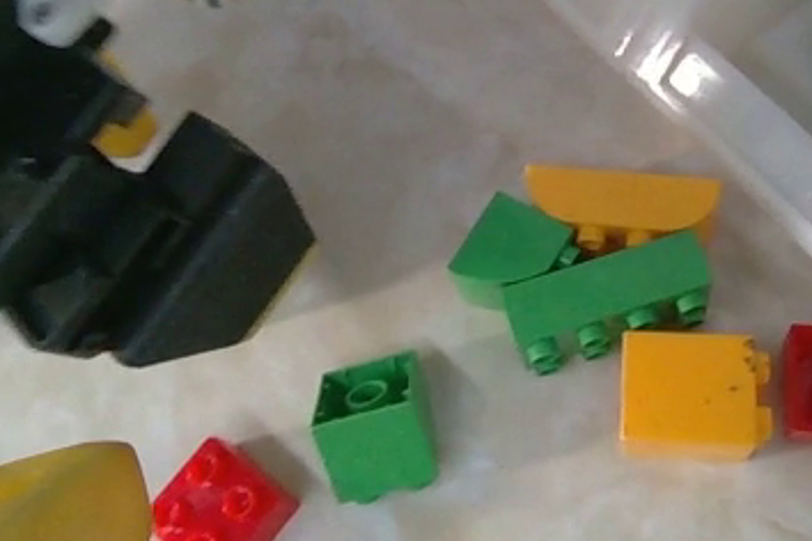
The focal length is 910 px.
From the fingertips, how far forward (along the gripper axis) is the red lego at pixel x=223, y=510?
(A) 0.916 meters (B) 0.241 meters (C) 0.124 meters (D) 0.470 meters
C
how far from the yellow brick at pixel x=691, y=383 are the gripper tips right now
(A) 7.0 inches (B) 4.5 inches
A
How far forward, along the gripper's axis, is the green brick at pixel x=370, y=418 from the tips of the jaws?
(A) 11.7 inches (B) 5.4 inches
B
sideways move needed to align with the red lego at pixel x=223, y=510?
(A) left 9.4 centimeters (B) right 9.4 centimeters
A
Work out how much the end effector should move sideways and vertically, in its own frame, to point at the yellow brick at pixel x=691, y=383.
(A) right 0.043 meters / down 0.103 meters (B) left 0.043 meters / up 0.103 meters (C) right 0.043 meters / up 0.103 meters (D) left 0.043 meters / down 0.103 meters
A
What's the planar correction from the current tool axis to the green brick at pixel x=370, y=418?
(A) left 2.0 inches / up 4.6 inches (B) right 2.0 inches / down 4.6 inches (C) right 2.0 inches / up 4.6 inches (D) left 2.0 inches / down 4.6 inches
D
